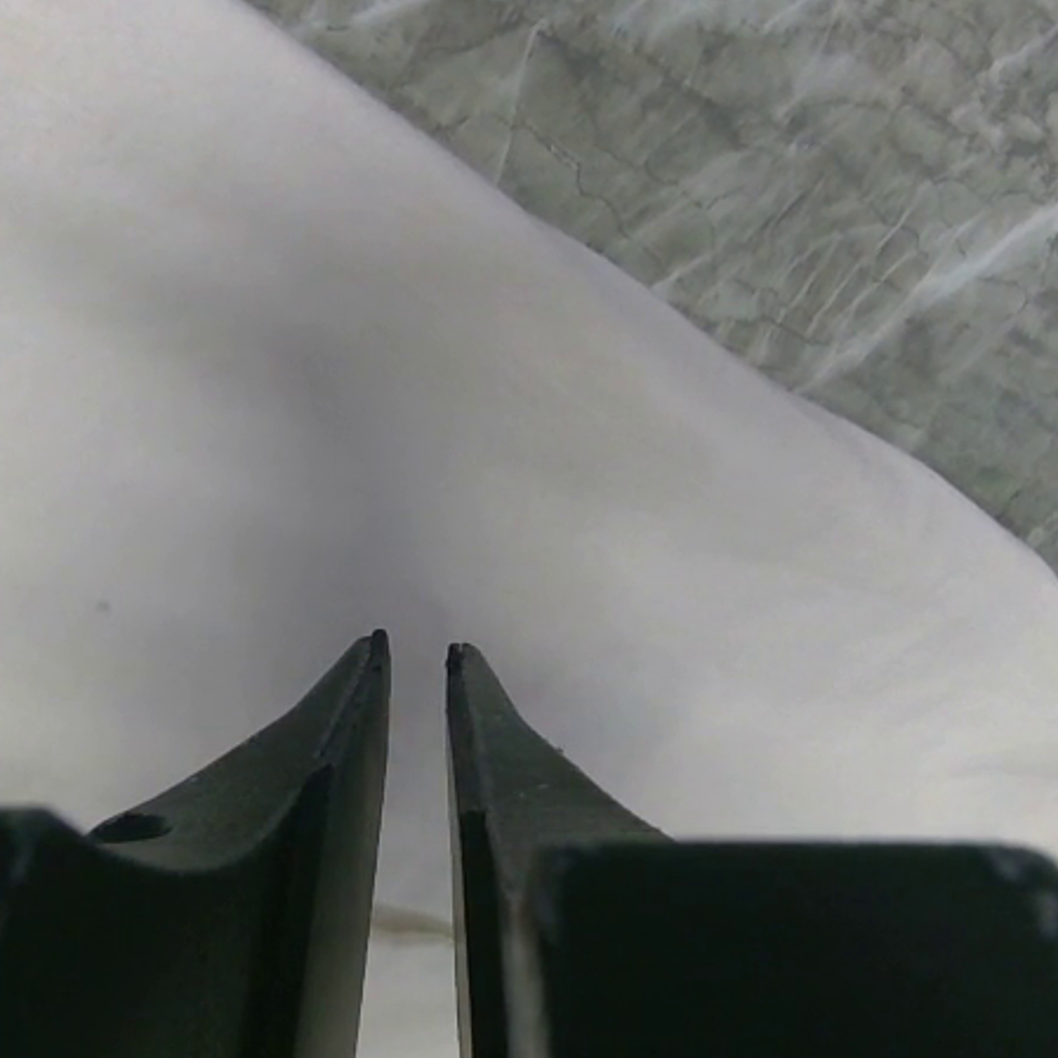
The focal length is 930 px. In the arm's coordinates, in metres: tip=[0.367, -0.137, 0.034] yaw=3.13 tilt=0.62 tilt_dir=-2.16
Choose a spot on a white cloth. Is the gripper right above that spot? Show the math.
White cloth: at (135, 375)
Spot straight below the gripper: (379, 610)
Error right in the image: about -0.038 m
Error up in the image: about 0.046 m
Image right, in the arm's axes = (cos(yaw), sin(yaw)) = (cos(3.13), sin(3.13)) = (-1.000, 0.012)
Image up, in the arm's axes = (-sin(yaw), cos(yaw)) = (-0.012, -1.000)
Move = error right * image right + error up * image up = -0.038 * (-1.000, 0.012) + 0.046 * (-0.012, -1.000) = (0.037, -0.046) m
Goal = tip + move = (0.367, -0.137) + (0.037, -0.046) = (0.404, -0.183) m
Length of the move = sqrt(0.037^2 + (-0.046)^2) = 0.059 m
Lined up (within 0.02 m)? 0.059 >= 0.02, so no
